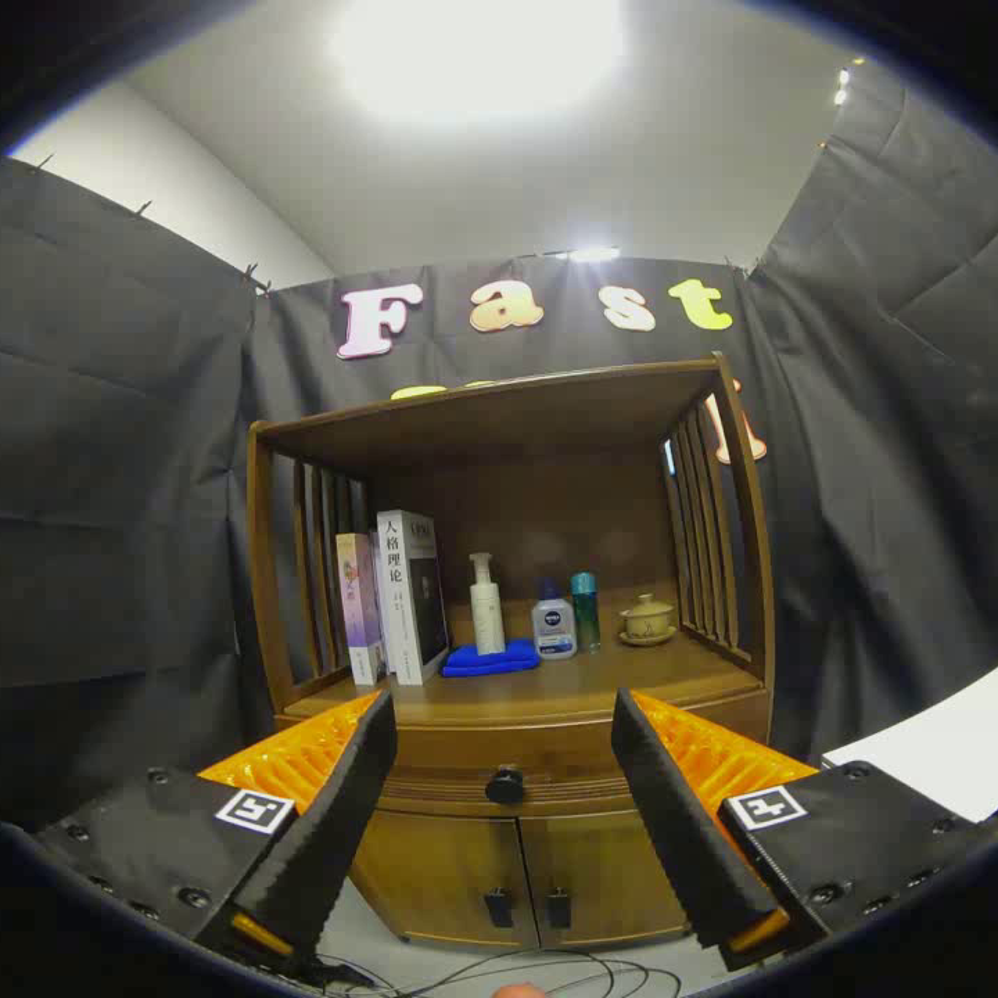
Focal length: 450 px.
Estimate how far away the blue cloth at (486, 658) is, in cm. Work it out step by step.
Real span ≈ 12.9 cm
Endpoints: (444, 663), (535, 653)
Apparent span = √((535 − 444)² + (663 − 653)²) = 92 px
Depth = focal length × real span / apparent span = 450 × 12.9 / 92 = 63.1 cm
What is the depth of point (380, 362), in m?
1.364
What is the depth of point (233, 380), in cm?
114.3
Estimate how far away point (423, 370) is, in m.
1.378
